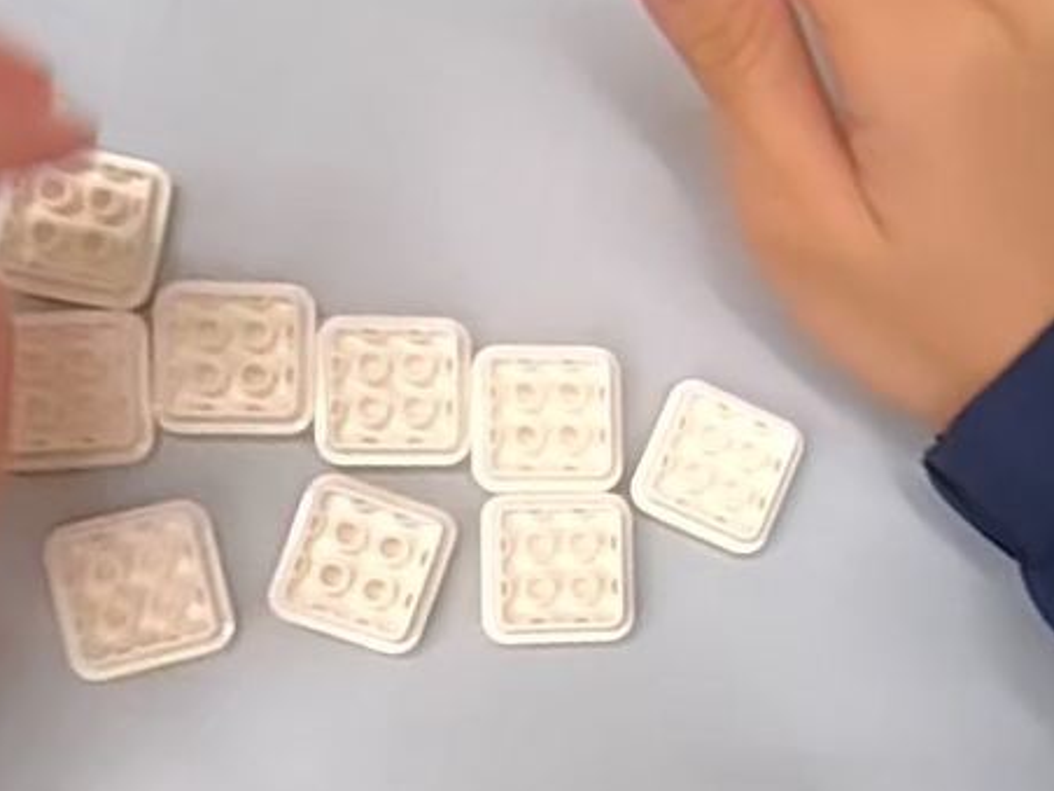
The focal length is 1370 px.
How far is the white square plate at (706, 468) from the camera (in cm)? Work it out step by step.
Endpoints: (649, 436), (786, 499)
Real span ≈ 2.9 cm
Span in pixels = sqrt((786 - 649)^2 + (499 - 436)^2) = 151 px
Distance = focal length * real span / span in pixels = 1370 * 2.9 / 151 = 26.3 cm
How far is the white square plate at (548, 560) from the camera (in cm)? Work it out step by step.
Endpoints: (480, 569), (634, 569)
Real span ≈ 2.8 cm
Span in pixels = 634 - 480 = 154 px
Distance = focal length * real span / span in pixels = 1370 * 2.8 / 154 = 24.9 cm
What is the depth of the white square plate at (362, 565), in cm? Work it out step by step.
Endpoints: (286, 537), (439, 592)
Real span ≈ 2.9 cm
Span in pixels = sqrt((439 - 286)^2 + (592 - 537)^2) = 163 px
Distance = focal length * real span / span in pixels = 1370 * 2.9 / 163 = 24.4 cm
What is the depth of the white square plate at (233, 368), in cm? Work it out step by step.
Endpoints: (152, 358), (313, 358)
Real span ≈ 2.9 cm
Span in pixels = 313 - 152 = 161 px
Distance = focal length * real span / span in pixels = 1370 * 2.9 / 161 = 24.7 cm
